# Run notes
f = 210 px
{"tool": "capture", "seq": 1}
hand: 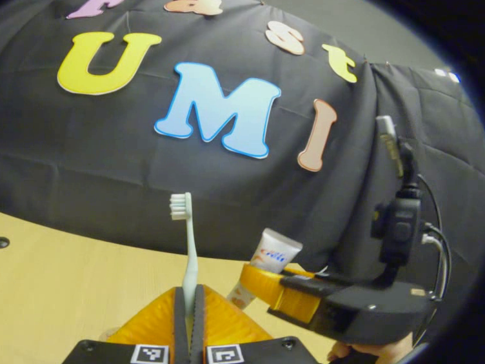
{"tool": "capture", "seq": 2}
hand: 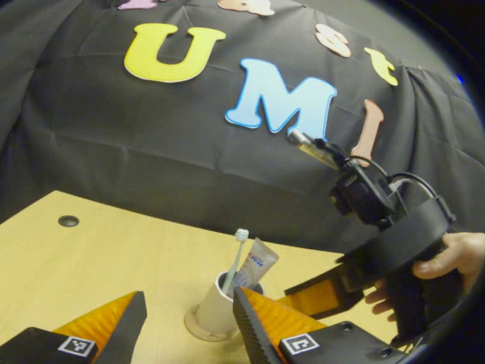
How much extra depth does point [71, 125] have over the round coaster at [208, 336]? Point [71, 125] is 30.1 cm farther back.
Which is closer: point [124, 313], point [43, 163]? Point [124, 313].
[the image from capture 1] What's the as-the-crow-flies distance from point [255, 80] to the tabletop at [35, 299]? About 100.2 cm, straight-line.
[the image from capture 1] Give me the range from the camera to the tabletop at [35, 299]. I'd estimate 17.2 cm.
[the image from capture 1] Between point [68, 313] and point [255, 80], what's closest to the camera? Point [68, 313] is the nearer one.
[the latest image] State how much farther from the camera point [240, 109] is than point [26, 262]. Looks like 53.6 cm.
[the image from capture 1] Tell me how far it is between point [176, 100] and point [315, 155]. Straight line: 60.8 cm.
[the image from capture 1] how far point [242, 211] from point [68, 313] Around 67.5 cm, point to point.
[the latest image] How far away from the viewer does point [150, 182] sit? Somewhere near 69.7 cm.
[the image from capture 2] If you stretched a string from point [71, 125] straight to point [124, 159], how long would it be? approx 27.6 cm
